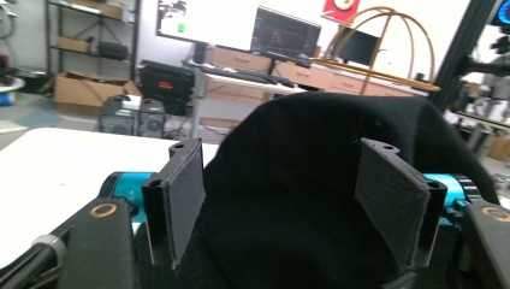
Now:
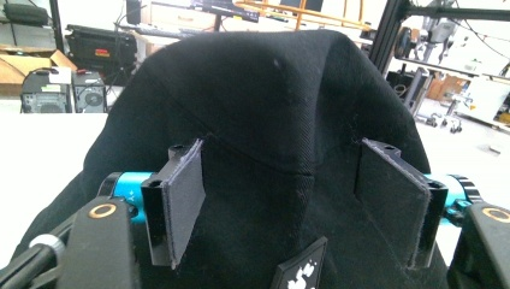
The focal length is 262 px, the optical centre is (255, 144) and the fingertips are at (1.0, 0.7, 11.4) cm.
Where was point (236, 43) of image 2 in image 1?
[341, 104]
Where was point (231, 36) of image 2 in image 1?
[335, 98]
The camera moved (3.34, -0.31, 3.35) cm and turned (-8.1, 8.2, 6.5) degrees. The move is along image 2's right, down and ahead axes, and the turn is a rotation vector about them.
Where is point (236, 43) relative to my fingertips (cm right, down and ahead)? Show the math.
Match in image 1: (341, 104)
Lens distortion: small
Corrected for the turn = (341, 104) rotated by (8.1, -8.2, -6.5) degrees = (296, 60)
Parallax in x = 296 - 236 = 60 px
Pixels from centre = 296 - 255 = 41 px
Depth = (focal length * move right - pixels from centre * move ahead) / parallax = (262 * 3.34 - 41 * 3.35) / 60 = (875.08 - 137.35) / 60 = 737.73 / 60 = 12.3 cm
Right of the camera = (x - centre x) * depth / focal length = (236 - 255) * 12.3 / 262 = -0.9 cm
Down from the camera = (y - centre y) * depth / focal length = (43 - 144) * 12.3 / 262 = -4.7 cm
Offset = (right, down, depth) - fingertips = (-0.9, -4.7, 12.3) - (1.0, 0.7, 11.4) = (-1.9, -5.4, 0.9) cm
Between the fingers? no
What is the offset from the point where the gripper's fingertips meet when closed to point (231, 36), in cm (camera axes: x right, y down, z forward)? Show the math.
Match in image 1: (335, 98)
Lens distortion: small
Corrected for the turn = (335, 98) rotated by (8.1, -8.2, -6.5) degrees = (290, 54)
Parallax in x = 290 - 231 = 59 px
Pixels from centre = 290 - 255 = 35 px
Depth = (focal length * move right - pixels from centre * move ahead) / parallax = (262 * 3.34 - 35 * 3.35) / 59 = (875.08 - 117.25) / 59 = 757.83 / 59 = 12.8 cm
Right of the camera = (x - centre x) * depth / focal length = (231 - 255) * 12.8 / 262 = -1.2 cm
Down from the camera = (y - centre y) * depth / focal length = (36 - 144) * 12.8 / 262 = -5.3 cm
Offset = (right, down, depth) - fingertips = (-1.2, -5.3, 12.8) - (1.0, 0.7, 11.4) = (-2.2, -6.0, 1.4) cm
Between the fingers? no
